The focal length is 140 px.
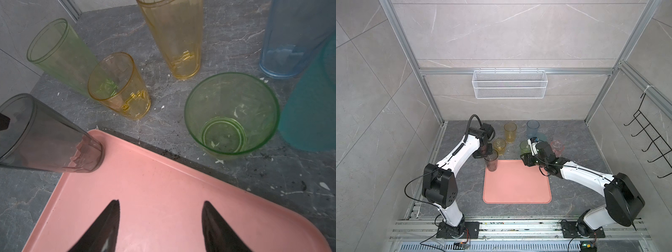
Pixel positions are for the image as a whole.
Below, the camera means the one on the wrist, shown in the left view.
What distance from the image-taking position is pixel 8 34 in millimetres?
422

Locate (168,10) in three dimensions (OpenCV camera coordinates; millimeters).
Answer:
(0, -123, 161)

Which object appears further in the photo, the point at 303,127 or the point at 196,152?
the point at 196,152

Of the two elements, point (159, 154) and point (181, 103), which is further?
point (181, 103)

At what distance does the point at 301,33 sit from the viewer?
161 millimetres

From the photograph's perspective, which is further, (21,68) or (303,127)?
(21,68)

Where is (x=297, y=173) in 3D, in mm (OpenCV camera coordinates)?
(158, 54, 183)

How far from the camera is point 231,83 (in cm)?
16.1

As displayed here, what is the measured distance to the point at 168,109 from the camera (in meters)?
0.266

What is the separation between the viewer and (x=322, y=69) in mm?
108

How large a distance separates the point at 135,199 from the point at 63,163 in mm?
115

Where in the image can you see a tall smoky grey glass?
[39,134]

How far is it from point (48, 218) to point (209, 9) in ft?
1.735

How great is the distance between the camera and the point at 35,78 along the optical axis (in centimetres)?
51.1

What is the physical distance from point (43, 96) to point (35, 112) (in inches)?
14.27

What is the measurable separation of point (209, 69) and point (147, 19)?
0.470 feet

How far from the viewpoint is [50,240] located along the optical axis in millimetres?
236

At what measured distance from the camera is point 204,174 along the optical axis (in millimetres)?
200
